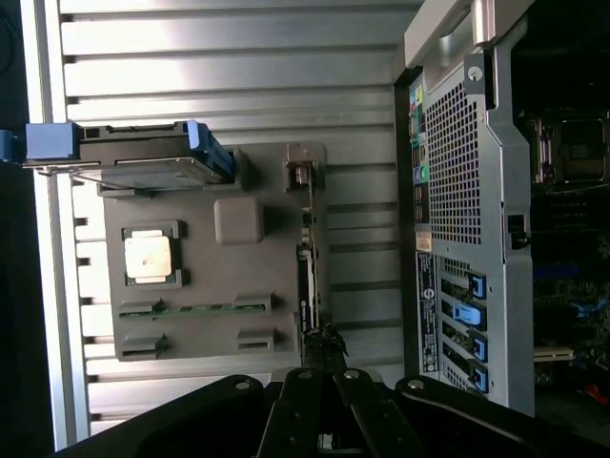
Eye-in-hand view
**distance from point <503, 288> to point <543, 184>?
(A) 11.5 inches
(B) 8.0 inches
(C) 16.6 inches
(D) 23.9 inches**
(B) 8.0 inches

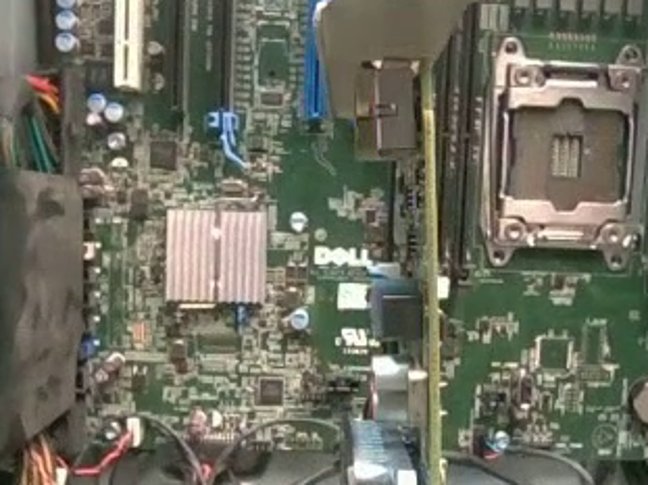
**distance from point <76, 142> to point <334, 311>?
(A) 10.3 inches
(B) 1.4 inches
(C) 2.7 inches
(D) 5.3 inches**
(D) 5.3 inches

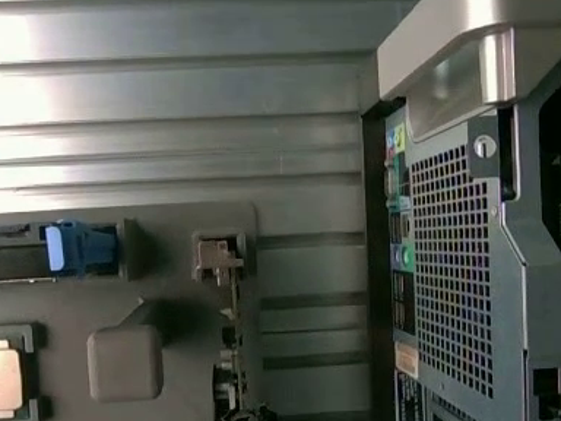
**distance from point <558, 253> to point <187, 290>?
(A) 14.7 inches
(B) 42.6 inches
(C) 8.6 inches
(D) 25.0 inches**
(C) 8.6 inches

